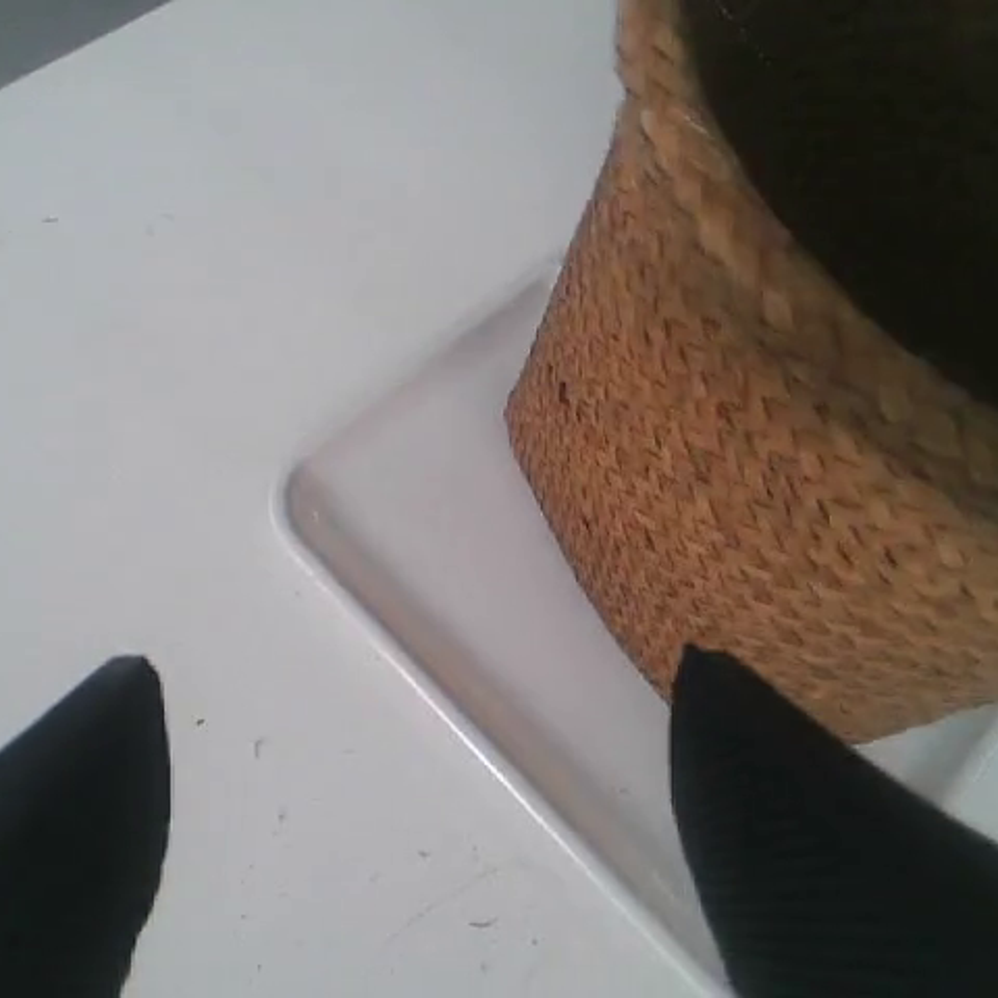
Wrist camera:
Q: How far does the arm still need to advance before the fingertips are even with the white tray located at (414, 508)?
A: Approx. 26.2 cm.
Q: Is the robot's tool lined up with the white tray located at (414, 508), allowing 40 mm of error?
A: No.
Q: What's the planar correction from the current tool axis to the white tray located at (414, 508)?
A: 0.5 cm to the right, then 8.5 cm down.
